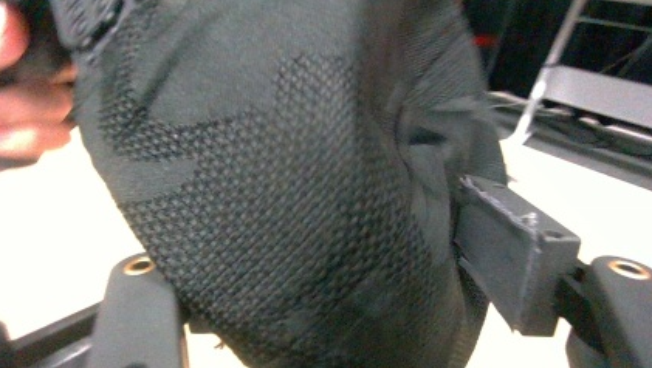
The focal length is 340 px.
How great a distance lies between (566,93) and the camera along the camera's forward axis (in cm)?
149.1

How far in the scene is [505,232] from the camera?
0.260 ft

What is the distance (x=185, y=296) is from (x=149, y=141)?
37 mm

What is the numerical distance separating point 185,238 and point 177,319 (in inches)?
0.87

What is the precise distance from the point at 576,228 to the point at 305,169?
430 mm

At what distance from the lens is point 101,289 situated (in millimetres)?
306

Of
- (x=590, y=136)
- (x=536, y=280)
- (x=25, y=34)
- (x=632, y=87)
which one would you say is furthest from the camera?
(x=590, y=136)

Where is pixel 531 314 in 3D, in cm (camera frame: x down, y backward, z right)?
(2.9, -7.5, 4.6)

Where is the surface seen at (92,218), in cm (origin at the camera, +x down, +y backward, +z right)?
(3.9, -37.6, -26.3)

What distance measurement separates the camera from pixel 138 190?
0.078 metres

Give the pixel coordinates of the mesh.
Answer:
(284,190)

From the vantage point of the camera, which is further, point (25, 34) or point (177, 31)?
point (25, 34)

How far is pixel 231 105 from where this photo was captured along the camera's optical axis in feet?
0.247

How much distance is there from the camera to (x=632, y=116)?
1.379 meters

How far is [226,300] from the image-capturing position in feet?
0.238

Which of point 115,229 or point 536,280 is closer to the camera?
point 536,280

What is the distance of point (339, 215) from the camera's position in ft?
0.249

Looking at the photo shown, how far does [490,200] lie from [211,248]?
6.9cm
